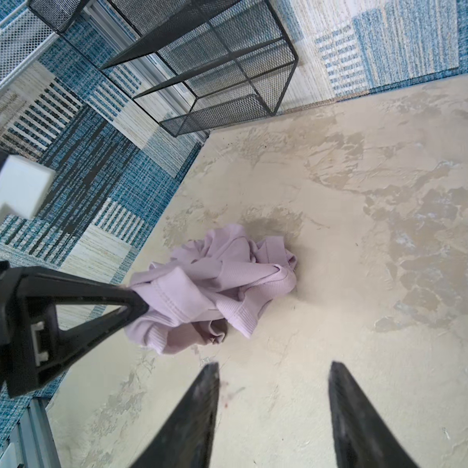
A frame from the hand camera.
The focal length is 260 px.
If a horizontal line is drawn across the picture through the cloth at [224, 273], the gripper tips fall below it.
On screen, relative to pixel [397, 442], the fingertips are higher.
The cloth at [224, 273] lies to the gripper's left.
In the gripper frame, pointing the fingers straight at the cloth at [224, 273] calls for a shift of 5 centimeters to the left and 7 centimeters down.
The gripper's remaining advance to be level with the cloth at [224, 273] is 16 centimeters.
